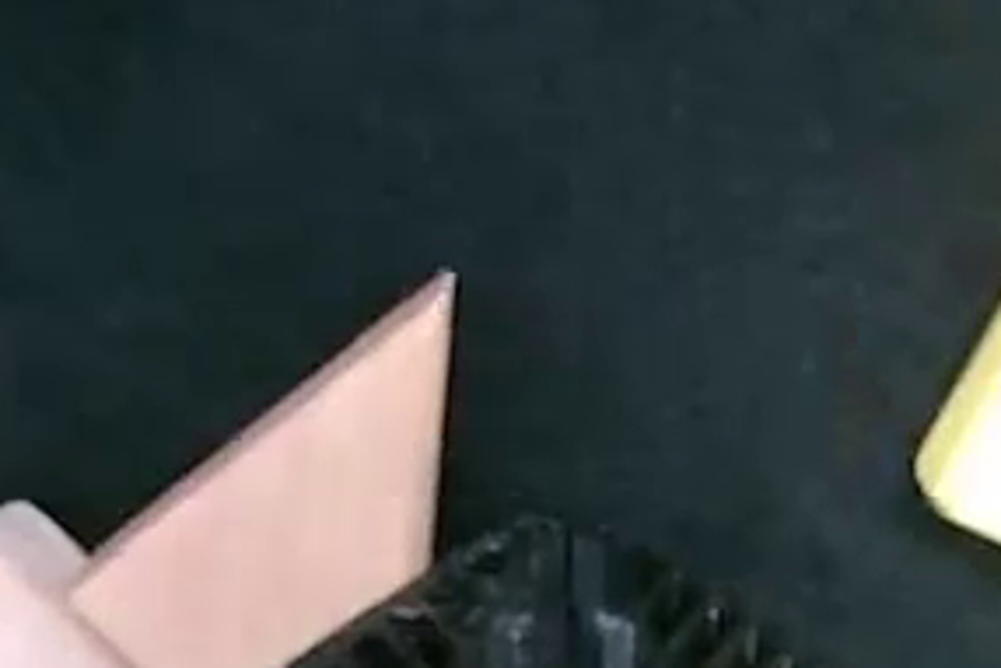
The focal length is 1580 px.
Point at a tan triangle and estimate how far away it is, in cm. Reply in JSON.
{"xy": [295, 526], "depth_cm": 12.9}
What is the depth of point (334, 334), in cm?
12.8
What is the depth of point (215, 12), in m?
0.120
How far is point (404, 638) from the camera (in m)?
0.113
